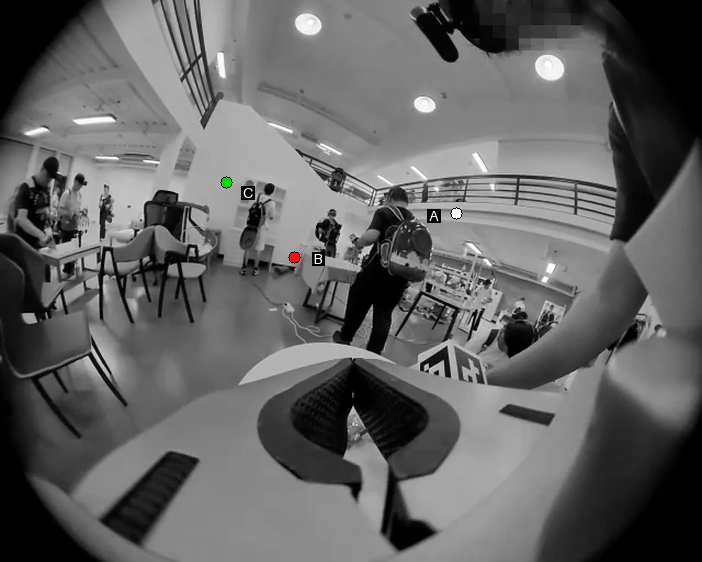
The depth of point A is 398 centimetres.
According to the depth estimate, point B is 442 centimetres from the camera.
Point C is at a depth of 295 centimetres.
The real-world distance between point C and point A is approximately 584 centimetres.
